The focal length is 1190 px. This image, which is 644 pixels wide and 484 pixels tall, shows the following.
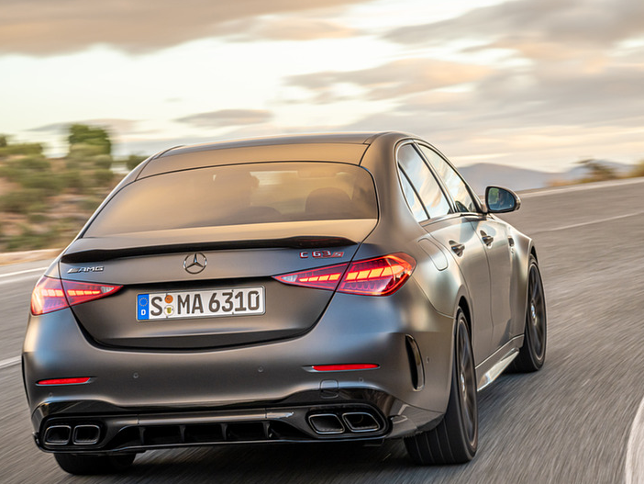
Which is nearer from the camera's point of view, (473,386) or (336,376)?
(336,376)

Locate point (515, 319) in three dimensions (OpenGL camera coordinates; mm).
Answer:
(1181, -471, -7336)

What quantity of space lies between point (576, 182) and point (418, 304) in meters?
28.7

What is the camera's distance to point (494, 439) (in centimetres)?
605

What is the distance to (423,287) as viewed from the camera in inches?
204

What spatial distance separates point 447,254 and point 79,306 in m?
1.77

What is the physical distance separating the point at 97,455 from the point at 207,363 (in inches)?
46.3

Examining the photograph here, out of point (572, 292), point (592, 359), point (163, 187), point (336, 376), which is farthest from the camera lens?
point (572, 292)

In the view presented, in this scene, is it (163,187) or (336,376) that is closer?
(336,376)

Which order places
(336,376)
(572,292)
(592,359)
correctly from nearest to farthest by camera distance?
(336,376)
(592,359)
(572,292)

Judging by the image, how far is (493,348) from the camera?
6.58m

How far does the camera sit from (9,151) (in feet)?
157

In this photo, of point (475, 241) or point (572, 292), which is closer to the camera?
point (475, 241)

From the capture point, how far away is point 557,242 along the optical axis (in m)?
17.0

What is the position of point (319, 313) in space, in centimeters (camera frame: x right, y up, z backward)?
(-1, -29, -492)

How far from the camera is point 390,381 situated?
4.95m

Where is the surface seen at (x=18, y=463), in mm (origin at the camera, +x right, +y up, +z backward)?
(-1546, -1127, -6076)

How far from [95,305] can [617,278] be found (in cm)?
857

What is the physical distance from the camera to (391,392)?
4.96m

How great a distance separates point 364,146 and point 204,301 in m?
1.42

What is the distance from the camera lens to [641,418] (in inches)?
248

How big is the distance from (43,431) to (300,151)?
1871 millimetres

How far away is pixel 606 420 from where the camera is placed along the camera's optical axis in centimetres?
631
